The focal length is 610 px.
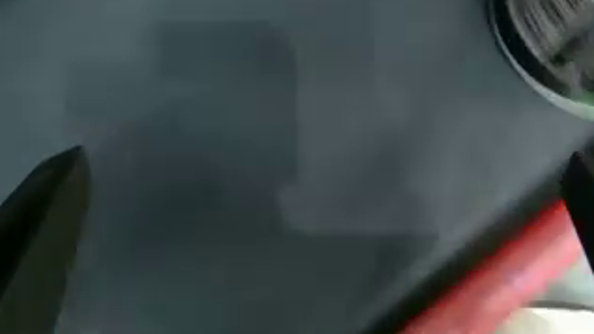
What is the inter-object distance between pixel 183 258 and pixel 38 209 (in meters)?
0.064

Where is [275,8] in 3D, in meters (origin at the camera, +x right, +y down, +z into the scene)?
(-0.007, -0.047, 0.184)

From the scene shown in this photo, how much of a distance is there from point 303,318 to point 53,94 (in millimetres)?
96

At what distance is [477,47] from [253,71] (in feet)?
0.215

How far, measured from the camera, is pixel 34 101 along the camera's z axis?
176 mm

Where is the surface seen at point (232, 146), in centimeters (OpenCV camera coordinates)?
(-1.8, -0.5, 17.3)

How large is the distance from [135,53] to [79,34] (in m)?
0.018

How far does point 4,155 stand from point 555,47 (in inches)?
5.99

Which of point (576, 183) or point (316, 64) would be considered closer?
point (576, 183)

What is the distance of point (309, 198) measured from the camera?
0.168 metres

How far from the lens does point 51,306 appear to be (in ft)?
0.340

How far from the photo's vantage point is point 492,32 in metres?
0.182

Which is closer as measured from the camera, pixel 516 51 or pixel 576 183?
pixel 576 183

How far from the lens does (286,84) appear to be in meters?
0.178

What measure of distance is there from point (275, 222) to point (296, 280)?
0.017 m

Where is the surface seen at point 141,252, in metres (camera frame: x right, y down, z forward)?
(-0.042, 0.024, 0.164)

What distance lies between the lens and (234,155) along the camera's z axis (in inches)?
6.78

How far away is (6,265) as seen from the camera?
3.66 inches

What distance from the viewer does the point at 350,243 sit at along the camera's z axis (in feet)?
0.541

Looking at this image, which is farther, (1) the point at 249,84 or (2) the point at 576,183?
(1) the point at 249,84

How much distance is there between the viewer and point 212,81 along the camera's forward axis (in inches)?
7.01
